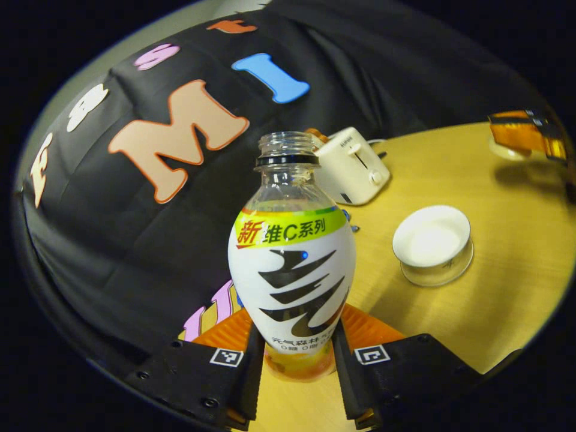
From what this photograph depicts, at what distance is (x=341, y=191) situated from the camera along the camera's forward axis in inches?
19.49

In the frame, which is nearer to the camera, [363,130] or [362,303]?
[362,303]

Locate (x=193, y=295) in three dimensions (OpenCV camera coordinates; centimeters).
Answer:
(-36.1, 33.5, 60.6)

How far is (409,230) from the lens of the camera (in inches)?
8.58

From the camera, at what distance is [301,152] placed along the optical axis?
0.083 meters

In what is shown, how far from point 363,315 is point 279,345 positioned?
56mm

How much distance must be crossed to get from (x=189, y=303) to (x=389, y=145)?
3.537ft

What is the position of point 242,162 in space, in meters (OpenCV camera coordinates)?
(-0.147, -0.193, 0.578)

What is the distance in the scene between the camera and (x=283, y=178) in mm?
84

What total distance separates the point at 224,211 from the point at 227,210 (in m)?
0.011

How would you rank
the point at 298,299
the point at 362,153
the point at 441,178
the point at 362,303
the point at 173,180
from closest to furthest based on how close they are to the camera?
the point at 298,299 → the point at 362,303 → the point at 441,178 → the point at 362,153 → the point at 173,180

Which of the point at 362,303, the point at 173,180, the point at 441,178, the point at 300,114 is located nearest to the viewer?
the point at 362,303

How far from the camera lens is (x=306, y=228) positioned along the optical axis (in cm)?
6.7

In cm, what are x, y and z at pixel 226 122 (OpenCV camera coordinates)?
(-19.9, -33.6, 52.5)

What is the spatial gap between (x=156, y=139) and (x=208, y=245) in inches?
16.91

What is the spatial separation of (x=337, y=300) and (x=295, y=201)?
2.04 inches

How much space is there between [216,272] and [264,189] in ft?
2.103

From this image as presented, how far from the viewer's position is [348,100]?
65.1 cm

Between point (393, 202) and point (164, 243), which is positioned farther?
point (164, 243)

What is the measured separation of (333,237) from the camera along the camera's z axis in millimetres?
70

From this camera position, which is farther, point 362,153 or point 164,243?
point 164,243

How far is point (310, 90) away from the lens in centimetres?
59.4

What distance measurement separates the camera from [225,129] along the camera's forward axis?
530mm
